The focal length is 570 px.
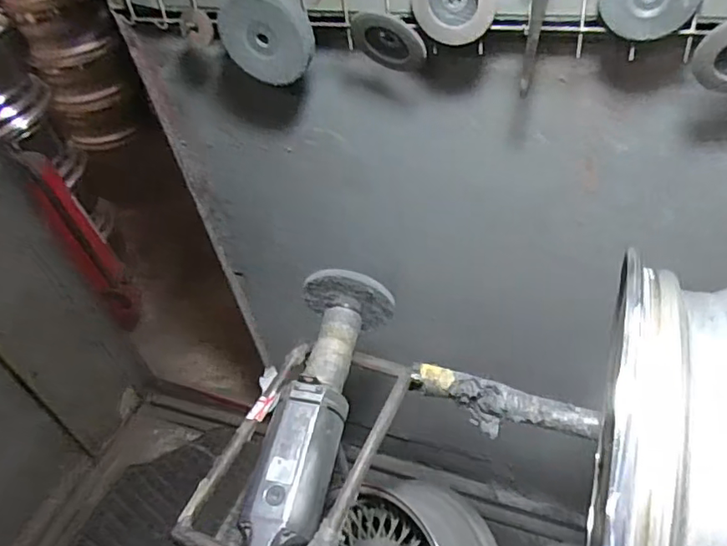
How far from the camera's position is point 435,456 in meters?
1.34

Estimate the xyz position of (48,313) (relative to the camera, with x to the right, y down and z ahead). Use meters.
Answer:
(-0.769, 0.101, 1.447)

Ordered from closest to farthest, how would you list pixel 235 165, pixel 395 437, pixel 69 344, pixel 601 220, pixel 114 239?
pixel 601 220 < pixel 235 165 < pixel 395 437 < pixel 69 344 < pixel 114 239

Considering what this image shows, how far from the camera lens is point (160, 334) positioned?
73.95 inches

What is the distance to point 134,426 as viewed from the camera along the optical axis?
5.359 ft

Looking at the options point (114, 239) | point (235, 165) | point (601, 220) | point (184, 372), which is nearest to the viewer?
point (601, 220)

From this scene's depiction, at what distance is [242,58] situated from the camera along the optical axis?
2.470ft

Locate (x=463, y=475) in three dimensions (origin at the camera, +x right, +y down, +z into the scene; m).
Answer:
(0.237, 0.478, 1.339)

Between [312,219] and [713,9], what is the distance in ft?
2.08

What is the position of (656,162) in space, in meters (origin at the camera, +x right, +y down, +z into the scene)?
(0.374, -0.141, 0.717)

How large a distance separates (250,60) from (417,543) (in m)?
0.82

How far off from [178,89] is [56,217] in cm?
63.1

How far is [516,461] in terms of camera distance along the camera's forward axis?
4.317 ft

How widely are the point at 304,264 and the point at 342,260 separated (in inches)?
2.82

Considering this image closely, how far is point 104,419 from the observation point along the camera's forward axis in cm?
157.4

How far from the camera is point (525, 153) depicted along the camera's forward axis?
77.6 centimetres

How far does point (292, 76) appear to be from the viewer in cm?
74.7

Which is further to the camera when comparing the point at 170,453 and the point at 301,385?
the point at 170,453

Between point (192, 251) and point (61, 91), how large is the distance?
2.824ft

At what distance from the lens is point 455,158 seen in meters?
0.83

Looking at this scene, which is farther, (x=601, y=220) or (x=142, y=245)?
(x=142, y=245)

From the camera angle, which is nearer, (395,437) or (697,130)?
(697,130)

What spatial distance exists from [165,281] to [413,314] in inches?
58.52
